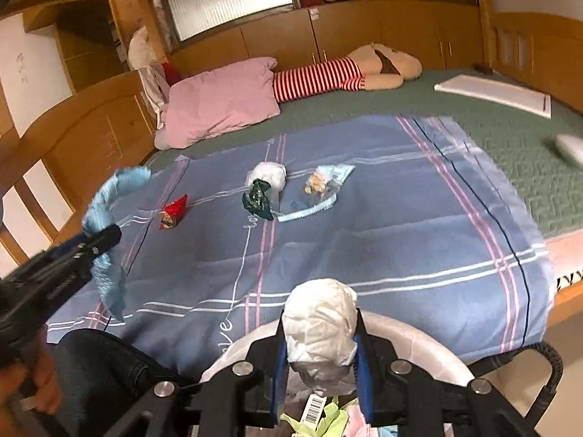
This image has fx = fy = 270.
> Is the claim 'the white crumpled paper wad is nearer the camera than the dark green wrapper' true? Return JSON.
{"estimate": "yes"}
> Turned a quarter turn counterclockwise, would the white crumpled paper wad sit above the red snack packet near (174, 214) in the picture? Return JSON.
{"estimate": "yes"}
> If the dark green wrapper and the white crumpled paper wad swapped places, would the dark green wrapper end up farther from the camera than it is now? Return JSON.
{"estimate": "no"}
